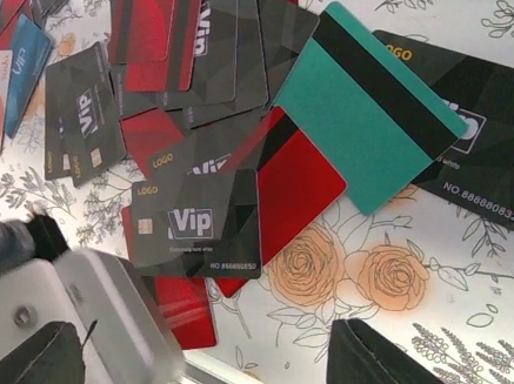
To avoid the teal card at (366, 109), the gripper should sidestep left.
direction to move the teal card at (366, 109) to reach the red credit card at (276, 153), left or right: left
